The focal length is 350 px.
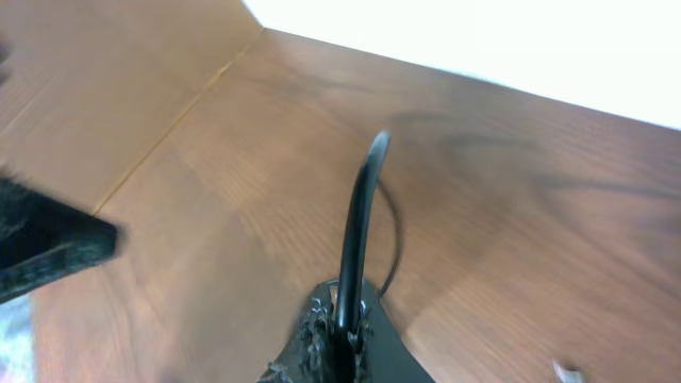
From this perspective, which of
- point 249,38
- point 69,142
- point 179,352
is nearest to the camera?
point 179,352

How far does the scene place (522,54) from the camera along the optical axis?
1.170 ft

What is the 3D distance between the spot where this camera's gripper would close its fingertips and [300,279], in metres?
0.346

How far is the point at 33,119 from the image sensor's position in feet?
2.110

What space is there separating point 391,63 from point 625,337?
43.9 centimetres

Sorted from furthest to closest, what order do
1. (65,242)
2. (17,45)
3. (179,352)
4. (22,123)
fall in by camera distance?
(22,123)
(17,45)
(179,352)
(65,242)

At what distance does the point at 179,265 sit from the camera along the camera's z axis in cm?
55.4

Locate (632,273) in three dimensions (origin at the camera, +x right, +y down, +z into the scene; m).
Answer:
(0.240, 0.068, 0.277)

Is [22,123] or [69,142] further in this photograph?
[69,142]

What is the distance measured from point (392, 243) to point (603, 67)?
0.260m

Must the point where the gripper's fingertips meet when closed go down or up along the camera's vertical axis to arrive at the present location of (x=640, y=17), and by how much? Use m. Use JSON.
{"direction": "up", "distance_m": 0.162}

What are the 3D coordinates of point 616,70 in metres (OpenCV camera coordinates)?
(0.245, -0.105, 0.300)

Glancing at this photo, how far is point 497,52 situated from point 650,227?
0.728ft

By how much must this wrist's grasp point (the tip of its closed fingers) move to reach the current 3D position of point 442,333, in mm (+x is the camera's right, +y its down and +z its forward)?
(99, 100, 229)

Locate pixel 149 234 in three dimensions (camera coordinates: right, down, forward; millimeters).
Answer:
(-348, 82, 636)

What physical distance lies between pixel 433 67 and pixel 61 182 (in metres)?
0.764

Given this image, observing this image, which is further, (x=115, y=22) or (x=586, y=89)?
(x=115, y=22)

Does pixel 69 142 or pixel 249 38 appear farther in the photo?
pixel 249 38

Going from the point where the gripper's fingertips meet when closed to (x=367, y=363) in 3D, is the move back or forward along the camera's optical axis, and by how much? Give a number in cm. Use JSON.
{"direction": "back", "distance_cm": 3.6}

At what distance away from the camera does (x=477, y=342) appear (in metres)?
0.307

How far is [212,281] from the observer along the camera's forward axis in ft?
1.643

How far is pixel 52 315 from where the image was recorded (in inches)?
26.27

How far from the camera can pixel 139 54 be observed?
2.300 feet

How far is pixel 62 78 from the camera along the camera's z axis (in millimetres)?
642

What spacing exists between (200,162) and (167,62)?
0.252 m

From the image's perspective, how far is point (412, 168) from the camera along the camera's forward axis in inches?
16.85

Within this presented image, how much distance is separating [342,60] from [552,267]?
18.16 inches
